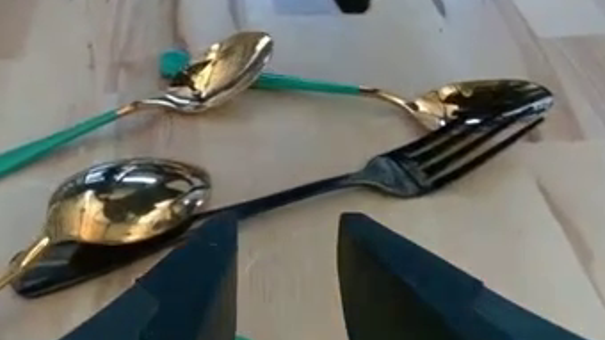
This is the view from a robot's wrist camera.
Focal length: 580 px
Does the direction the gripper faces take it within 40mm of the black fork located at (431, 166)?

no

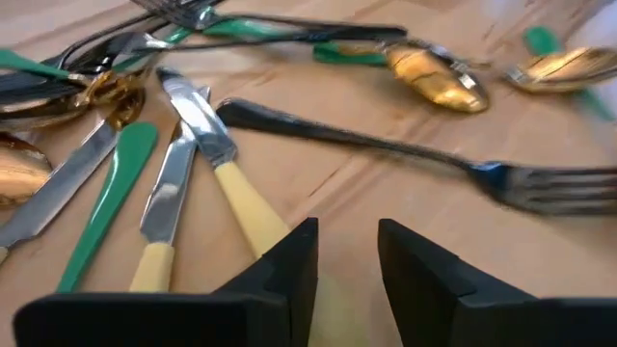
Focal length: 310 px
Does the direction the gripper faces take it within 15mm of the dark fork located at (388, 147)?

no

